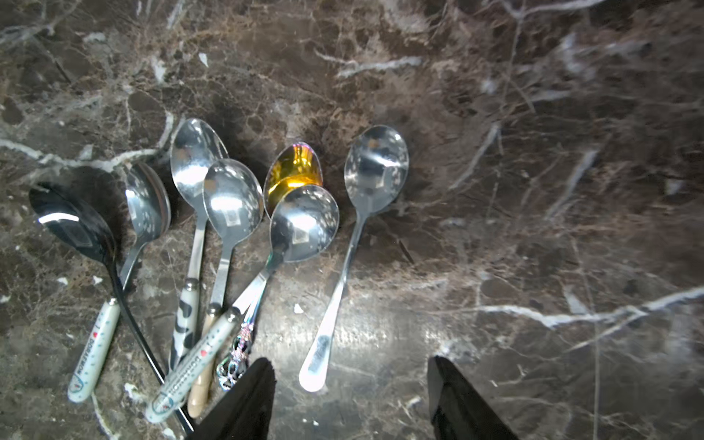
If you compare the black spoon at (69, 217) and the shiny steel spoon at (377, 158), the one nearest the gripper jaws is the shiny steel spoon.
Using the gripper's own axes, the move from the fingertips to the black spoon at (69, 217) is 17.2 cm to the left, 2.5 cm up and 7.3 cm forward.
